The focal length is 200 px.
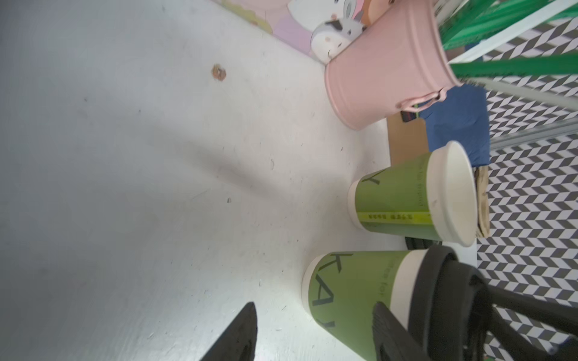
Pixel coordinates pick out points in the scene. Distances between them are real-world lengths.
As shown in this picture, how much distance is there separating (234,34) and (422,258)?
22.4 centimetres

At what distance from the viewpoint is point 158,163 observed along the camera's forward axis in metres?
0.131

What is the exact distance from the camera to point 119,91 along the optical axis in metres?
0.122

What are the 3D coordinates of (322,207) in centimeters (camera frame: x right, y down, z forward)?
(1.8, 1.4, 22.3)

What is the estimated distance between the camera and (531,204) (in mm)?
604

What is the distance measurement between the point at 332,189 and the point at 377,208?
0.053m

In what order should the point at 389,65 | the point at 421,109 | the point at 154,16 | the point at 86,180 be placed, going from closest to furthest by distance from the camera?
the point at 86,180 < the point at 154,16 < the point at 389,65 < the point at 421,109

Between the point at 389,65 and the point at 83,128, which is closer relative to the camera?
the point at 83,128

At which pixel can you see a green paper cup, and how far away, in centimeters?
(350, 300), 14.7 centimeters

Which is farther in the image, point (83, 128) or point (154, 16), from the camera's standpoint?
point (154, 16)

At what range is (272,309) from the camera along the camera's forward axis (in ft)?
0.558

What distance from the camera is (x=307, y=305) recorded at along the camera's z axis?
7.25 inches

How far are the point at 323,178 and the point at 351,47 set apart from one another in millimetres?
132

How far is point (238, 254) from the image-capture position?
157mm

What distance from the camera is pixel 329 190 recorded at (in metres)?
0.234

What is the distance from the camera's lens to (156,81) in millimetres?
135

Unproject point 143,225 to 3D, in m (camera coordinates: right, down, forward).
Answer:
(-0.099, 0.018, 0.122)

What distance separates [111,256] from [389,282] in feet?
0.543
